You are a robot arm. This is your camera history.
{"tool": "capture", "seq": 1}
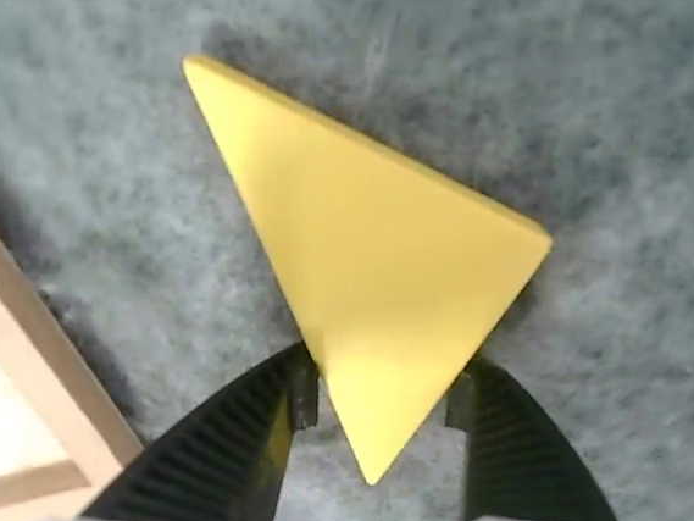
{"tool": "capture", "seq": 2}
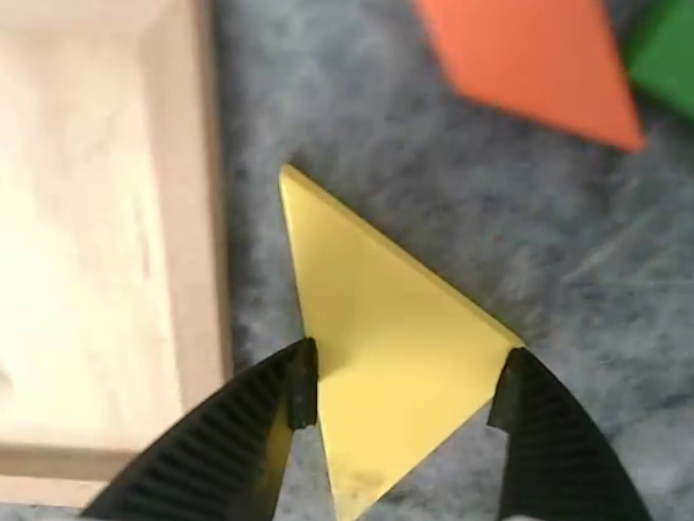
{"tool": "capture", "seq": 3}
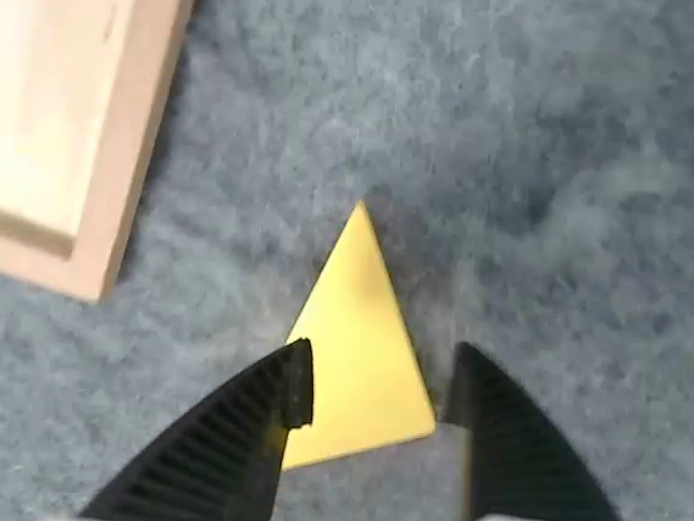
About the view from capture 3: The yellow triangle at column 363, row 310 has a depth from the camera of 156 mm.
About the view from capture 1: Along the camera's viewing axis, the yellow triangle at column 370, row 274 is 100 mm out.
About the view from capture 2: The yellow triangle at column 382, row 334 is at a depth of 116 mm.
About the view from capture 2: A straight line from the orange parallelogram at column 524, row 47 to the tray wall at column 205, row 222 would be 65 mm long.
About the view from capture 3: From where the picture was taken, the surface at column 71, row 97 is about 143 mm away.
